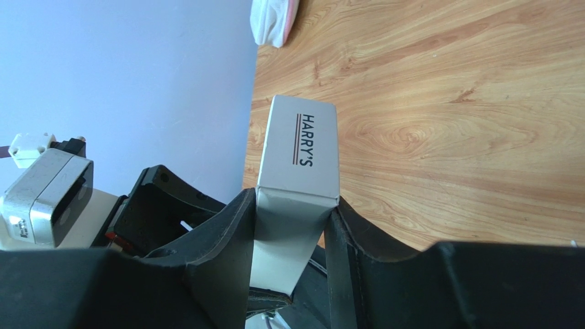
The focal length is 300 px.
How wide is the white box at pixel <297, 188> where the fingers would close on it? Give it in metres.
0.032 meters.
